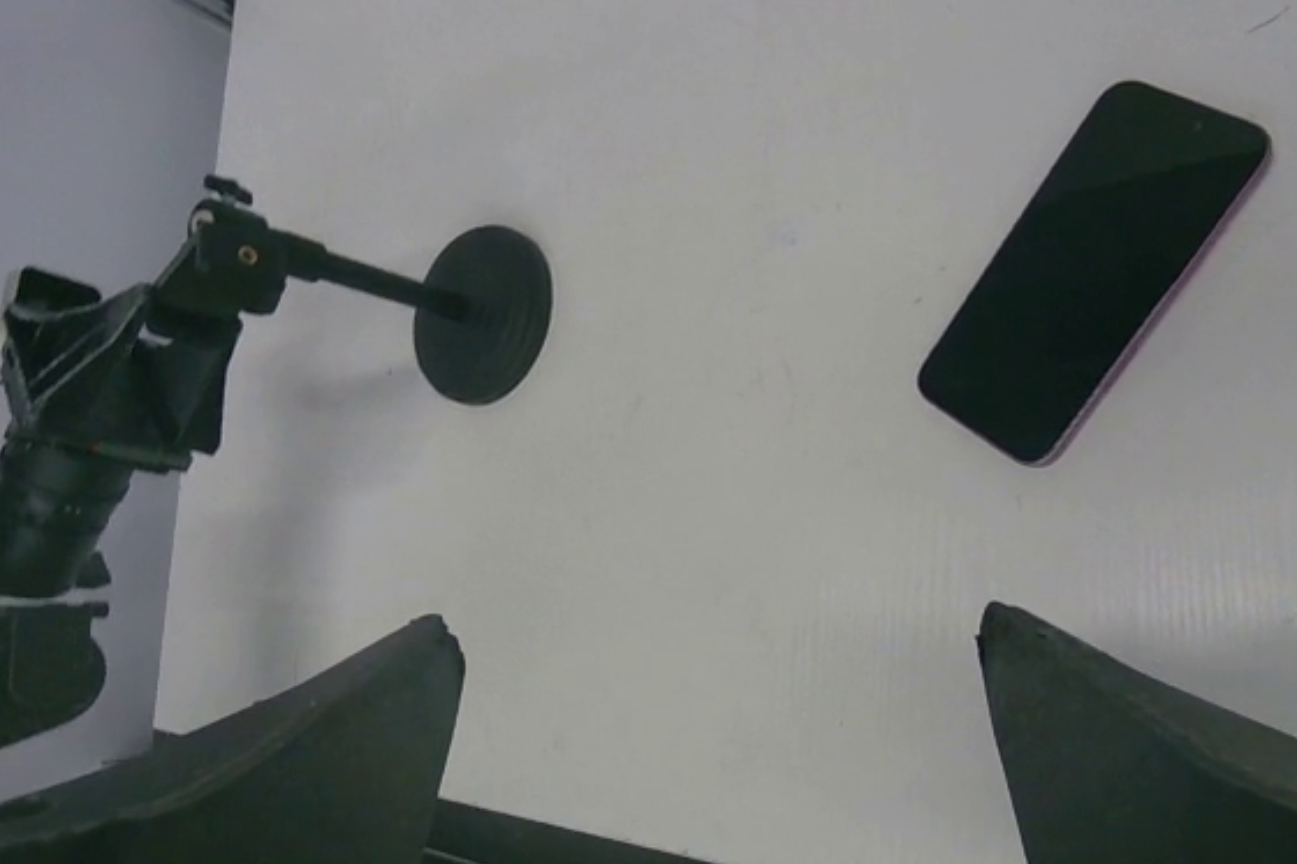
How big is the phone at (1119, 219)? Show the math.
Physical size ≈ 14.5 cm
Opposite edges: (973, 429), (1200, 105)
Size in the image = √((1200 − 973)² + (429 − 105)²) = 396 px
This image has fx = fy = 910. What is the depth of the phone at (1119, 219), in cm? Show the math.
Depth = focal length × physical size / size in the image = 910 × 14.5 / 396 = 33.3 cm
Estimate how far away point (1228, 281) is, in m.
0.327
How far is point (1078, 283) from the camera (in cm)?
35.3
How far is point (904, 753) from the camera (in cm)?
37.9
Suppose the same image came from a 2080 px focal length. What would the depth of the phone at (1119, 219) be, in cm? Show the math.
Depth = focal length × physical size / size in the image = 2080 × 14.5 / 396 = 76.2 cm
